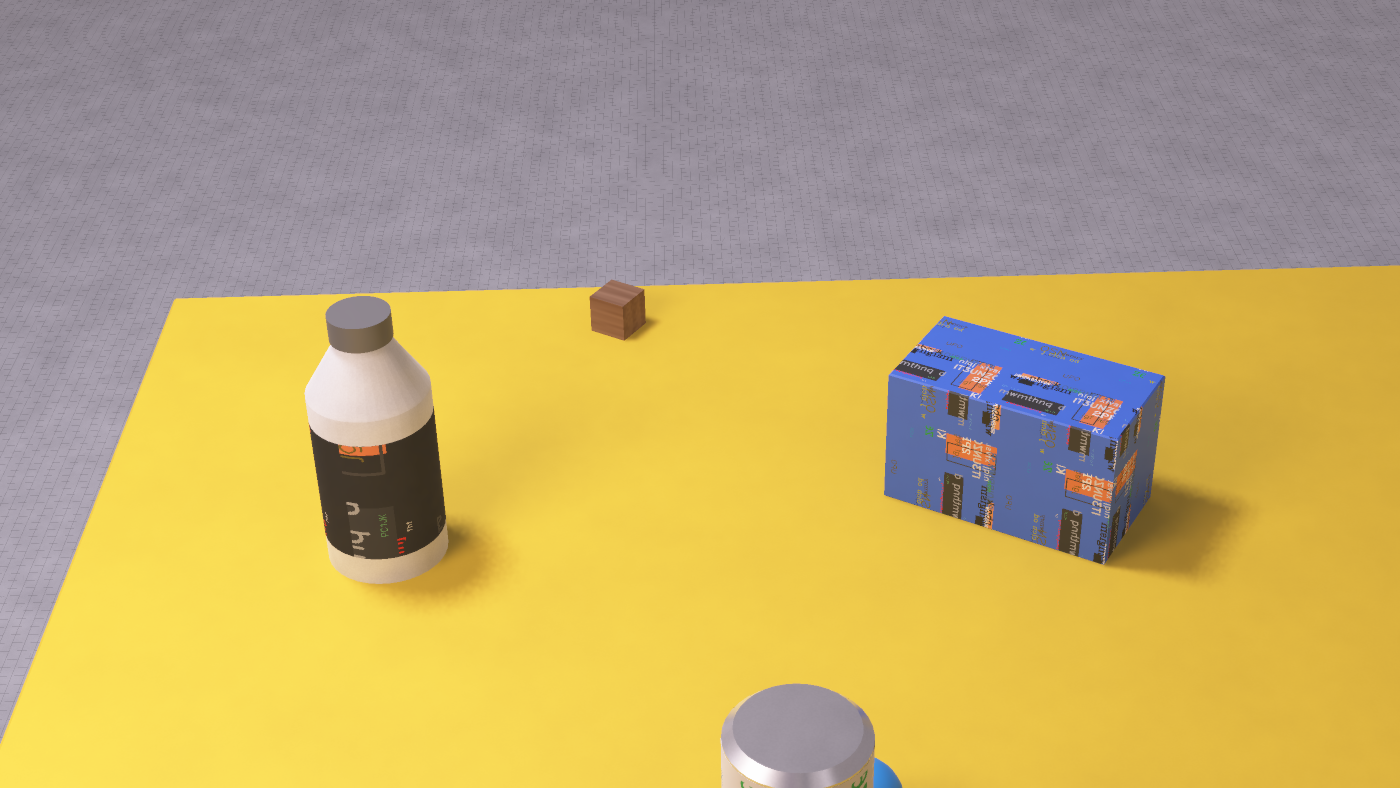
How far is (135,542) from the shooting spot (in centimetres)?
101.2

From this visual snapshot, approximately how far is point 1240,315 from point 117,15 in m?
2.47

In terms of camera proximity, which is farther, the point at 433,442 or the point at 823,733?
the point at 433,442

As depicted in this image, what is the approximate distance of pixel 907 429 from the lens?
3.289 ft

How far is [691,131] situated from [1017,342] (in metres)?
1.86

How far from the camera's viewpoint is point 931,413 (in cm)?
99.0

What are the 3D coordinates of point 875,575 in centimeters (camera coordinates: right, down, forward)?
(8.5, 8.8, 97.8)

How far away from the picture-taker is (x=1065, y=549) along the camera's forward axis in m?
0.99

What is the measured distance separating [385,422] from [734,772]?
1.029 ft

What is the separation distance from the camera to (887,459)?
101.9 centimetres

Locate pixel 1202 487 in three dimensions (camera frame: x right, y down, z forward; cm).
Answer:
(25.7, 4.8, 103.3)

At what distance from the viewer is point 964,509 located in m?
1.01

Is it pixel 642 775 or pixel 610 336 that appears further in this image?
pixel 610 336

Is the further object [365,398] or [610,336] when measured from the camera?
[610,336]

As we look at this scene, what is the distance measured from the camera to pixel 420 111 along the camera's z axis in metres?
2.90

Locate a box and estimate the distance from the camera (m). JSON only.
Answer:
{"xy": [1022, 437], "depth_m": 0.968}

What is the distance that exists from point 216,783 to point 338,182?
192.9 cm

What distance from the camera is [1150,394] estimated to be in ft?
3.19
